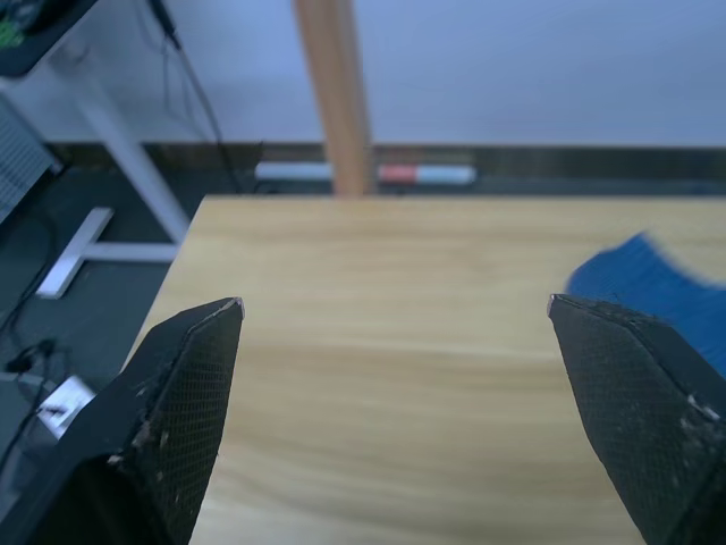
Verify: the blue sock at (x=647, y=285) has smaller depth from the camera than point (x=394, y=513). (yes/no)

no

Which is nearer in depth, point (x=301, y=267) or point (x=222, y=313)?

point (x=222, y=313)

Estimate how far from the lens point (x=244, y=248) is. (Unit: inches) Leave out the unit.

11.3

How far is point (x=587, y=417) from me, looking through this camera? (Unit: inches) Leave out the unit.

3.5

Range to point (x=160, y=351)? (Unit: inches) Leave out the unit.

2.8

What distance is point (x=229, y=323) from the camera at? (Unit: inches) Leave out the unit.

3.7

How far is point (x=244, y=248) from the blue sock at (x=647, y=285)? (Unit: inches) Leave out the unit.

9.1

